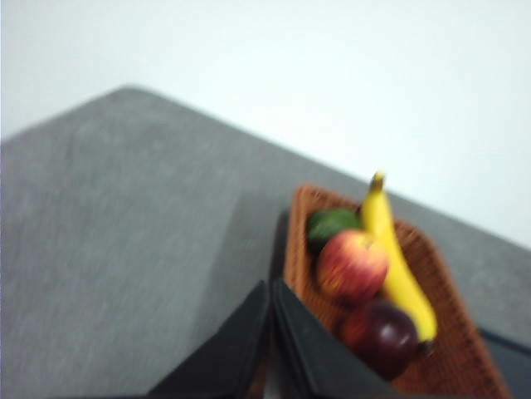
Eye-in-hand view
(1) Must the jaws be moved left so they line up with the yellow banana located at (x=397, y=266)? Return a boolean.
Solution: false
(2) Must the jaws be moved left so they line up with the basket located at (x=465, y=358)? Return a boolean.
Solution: false
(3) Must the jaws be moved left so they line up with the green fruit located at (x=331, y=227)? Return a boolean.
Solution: false
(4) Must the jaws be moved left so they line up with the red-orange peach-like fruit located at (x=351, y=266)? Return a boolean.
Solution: false
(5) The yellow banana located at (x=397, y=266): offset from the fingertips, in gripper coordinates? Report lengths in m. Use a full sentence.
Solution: Shift 0.137 metres to the right, 0.142 metres down and 0.257 metres forward.
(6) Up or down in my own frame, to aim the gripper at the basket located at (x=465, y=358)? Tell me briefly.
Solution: You'd move down.
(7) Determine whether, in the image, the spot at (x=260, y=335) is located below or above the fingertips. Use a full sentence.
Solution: The spot at (x=260, y=335) appears below the fingertips in the image.
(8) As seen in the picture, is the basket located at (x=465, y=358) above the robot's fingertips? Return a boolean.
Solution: False.
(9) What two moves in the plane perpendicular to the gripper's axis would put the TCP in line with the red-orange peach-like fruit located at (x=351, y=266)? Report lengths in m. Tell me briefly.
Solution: Shift 0.075 metres to the right and 0.115 metres down.
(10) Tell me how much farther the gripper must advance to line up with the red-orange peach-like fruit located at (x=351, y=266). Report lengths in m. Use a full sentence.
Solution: The gripper's remaining advance to be level with the red-orange peach-like fruit located at (x=351, y=266) is 0.211 metres.
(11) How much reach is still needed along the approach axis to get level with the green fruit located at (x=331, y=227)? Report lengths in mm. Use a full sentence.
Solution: Looking down the gripper's axis, the fingertips are behind the green fruit located at (x=331, y=227) by 281 millimetres.
